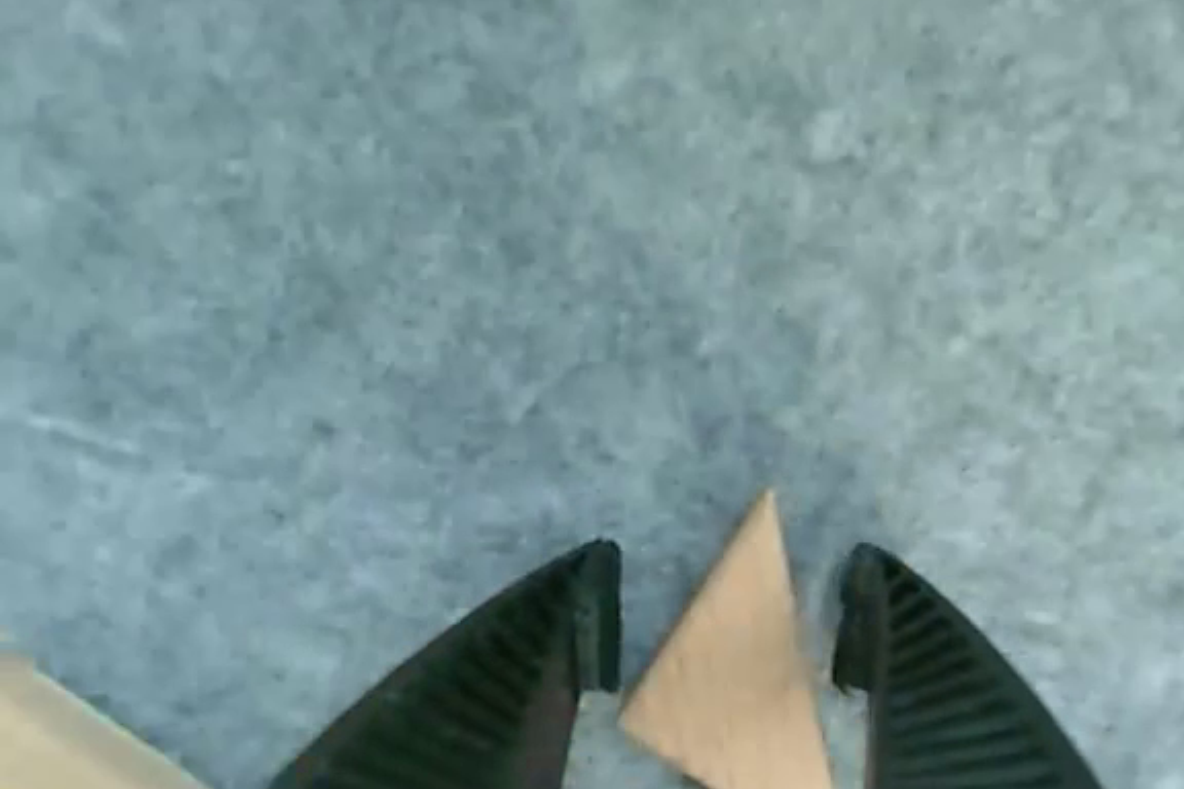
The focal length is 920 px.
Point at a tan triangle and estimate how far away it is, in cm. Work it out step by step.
Location: (724, 707)
Endpoints: (620, 720), (808, 681)
Size in pixels = √((808 - 620)² + (720 - 681)²) = 192 px
Real size ≈ 2.5 cm
Distance from the camera = focal length · real size / size in pixels = 920 · 2.5 / 192 = 12.0 cm
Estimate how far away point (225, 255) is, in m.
0.12
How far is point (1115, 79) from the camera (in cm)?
12.0
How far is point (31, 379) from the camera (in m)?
0.12
